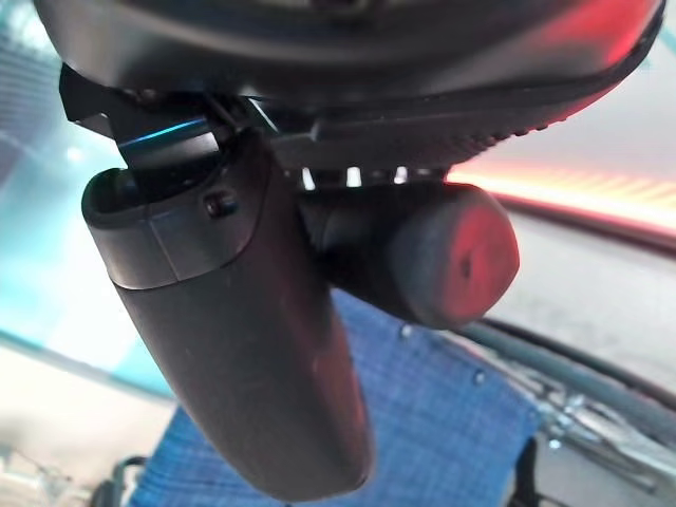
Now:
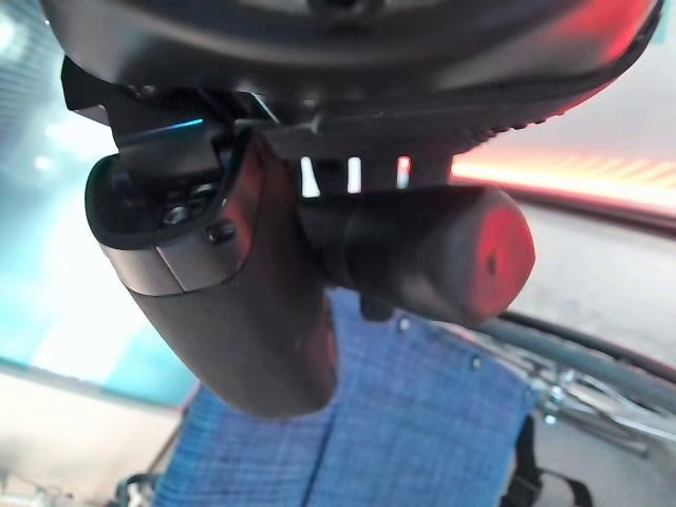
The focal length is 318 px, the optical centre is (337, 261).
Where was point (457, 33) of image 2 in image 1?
on the gripper
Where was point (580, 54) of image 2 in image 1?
on the gripper
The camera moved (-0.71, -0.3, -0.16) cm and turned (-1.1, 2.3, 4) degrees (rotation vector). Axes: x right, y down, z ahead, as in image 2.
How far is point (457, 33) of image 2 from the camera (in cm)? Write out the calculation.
In image 1: it moves with the camera, so can't triangulate
Depth ≈ 5.0 cm
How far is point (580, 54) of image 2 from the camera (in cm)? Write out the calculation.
In image 1: it moves with the camera, so can't triangulate
Depth ≈ 5.5 cm
